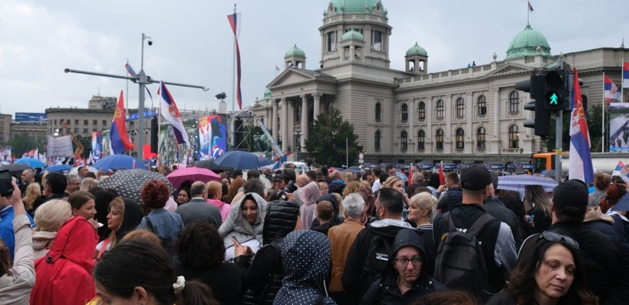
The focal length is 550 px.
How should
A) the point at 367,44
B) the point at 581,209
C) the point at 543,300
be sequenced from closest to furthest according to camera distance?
the point at 543,300 < the point at 581,209 < the point at 367,44

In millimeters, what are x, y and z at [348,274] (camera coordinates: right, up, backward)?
(298, -1065, -4789)

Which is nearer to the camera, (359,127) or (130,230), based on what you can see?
(130,230)

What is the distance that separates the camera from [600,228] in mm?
4352

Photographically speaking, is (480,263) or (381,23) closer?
(480,263)

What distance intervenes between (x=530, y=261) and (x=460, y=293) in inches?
30.0

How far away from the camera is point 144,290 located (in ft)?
8.11

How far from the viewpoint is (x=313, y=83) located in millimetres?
65062

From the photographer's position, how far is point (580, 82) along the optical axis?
905cm

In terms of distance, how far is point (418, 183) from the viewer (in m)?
11.1

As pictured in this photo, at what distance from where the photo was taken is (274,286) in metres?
4.41

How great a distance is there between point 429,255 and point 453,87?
60.1m

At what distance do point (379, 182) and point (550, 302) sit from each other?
8674mm

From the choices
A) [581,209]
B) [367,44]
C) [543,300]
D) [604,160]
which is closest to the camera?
[543,300]

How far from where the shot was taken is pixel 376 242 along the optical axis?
15.1 ft

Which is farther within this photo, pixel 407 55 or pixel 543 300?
pixel 407 55

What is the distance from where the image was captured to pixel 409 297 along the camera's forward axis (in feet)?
12.2

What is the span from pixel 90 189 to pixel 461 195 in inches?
194

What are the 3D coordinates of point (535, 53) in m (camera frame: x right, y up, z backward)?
(23.58, 10.54, -58.38)

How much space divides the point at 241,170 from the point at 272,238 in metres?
7.60

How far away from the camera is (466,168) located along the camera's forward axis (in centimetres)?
496

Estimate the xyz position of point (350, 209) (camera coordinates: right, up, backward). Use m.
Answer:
(0.36, -0.56, -5.47)

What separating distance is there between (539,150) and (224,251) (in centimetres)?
5383
